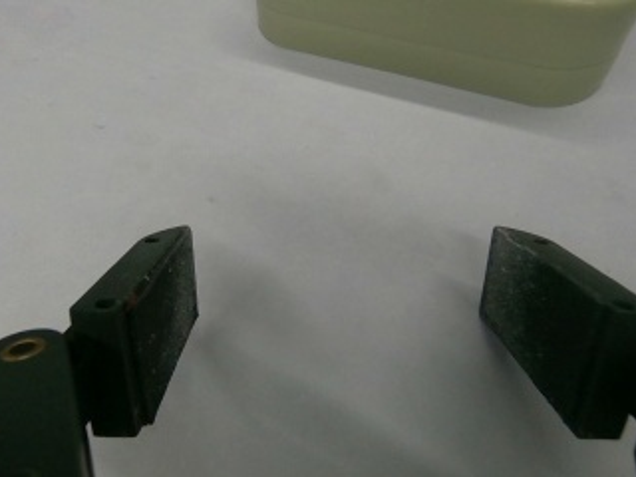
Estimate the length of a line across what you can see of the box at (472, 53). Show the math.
True size ≈ 9.6 cm
Opposite edges: (305, 53), (617, 53)
Size in the image = 617 − 305 = 312 px
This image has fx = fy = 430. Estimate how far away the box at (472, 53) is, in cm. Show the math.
Depth = focal length × true size / size in the image = 430 × 9.6 / 312 = 13.2 cm
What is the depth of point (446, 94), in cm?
14.0
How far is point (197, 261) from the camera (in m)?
0.117
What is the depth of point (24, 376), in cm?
5.5
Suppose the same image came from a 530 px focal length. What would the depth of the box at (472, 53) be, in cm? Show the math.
Depth = focal length × true size / size in the image = 530 × 9.6 / 312 = 16.3 cm
